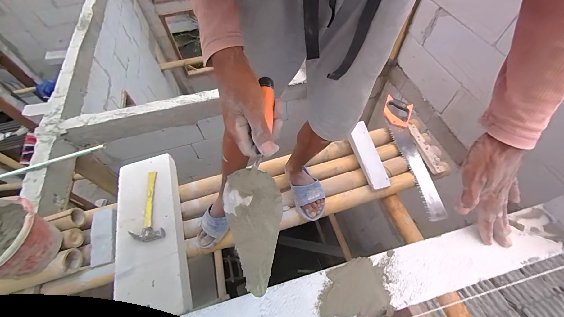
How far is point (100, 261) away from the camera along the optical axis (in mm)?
860

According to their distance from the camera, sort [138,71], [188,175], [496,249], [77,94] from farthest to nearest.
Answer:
[138,71] → [188,175] → [77,94] → [496,249]

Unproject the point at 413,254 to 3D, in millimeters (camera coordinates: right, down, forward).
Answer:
(202, 147, 370)

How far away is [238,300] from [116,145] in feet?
5.28

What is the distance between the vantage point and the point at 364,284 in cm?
35.1

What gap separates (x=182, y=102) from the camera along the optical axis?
1.38 m

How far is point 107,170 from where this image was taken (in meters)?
1.61

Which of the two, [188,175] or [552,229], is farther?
[188,175]

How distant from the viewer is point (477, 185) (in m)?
0.33

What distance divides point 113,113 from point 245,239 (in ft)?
4.50

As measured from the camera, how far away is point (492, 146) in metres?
0.32

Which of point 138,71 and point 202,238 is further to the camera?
point 138,71

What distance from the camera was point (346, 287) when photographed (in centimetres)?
34.8

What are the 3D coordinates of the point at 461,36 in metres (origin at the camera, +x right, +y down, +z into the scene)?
(0.816, -0.557, 1.100)

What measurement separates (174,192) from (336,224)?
1.78 m

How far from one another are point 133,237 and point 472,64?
153.4 centimetres

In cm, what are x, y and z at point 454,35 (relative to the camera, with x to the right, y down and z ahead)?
(80.3, -57.5, 112.6)

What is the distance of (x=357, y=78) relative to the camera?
45.5 centimetres

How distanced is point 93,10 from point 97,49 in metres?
0.36

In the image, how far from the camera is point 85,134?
1.33 meters

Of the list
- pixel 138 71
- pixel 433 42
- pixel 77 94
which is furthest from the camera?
pixel 138 71

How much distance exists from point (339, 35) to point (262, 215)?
336 millimetres

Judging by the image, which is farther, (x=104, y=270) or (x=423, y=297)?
(x=104, y=270)
